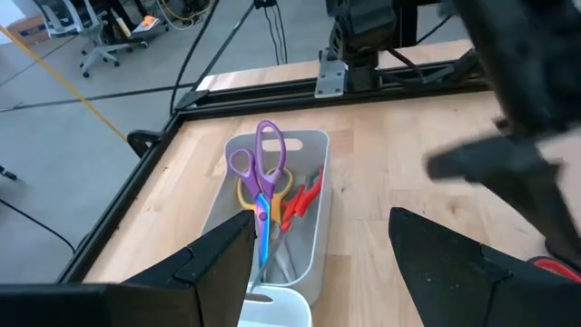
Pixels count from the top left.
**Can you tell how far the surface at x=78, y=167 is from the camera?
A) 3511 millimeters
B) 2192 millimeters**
B)

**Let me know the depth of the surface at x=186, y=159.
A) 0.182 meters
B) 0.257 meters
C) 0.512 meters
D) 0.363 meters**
C)

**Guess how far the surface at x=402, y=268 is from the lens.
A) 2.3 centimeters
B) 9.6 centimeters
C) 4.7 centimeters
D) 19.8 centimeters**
B)

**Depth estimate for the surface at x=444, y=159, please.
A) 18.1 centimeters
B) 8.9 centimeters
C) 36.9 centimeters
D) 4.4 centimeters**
A)

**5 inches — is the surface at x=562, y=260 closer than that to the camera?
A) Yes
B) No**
B)

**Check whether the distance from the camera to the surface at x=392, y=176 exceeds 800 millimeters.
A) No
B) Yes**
A)

